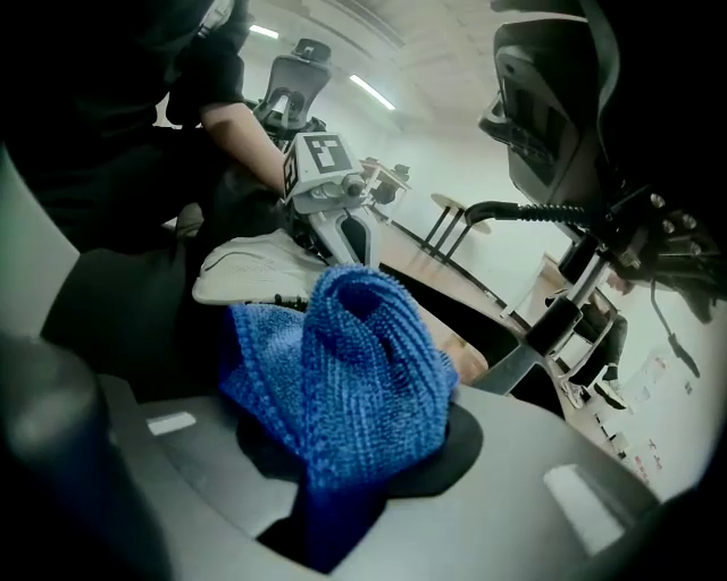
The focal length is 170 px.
Between the spot at pixel (269, 284) and the spot at pixel (486, 198), which is further from where the shot was taken? Return JSON. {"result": "spot at pixel (486, 198)"}
depth from camera for the spot at pixel (420, 177)
Measure in metres. Return JSON. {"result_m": 2.90}
From the camera, how far is the spot at pixel (385, 196) in metres? Return JSON. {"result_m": 3.14}
How far does the camera sit from the spot at pixel (495, 237) in metres? Return JSON. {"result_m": 2.10}
What's the depth to the spot at pixel (456, 232) in metres? Return JSON. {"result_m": 2.43}
How far is the spot at pixel (486, 179) from me, looking through this camera in metres? Return JSON. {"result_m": 2.12}
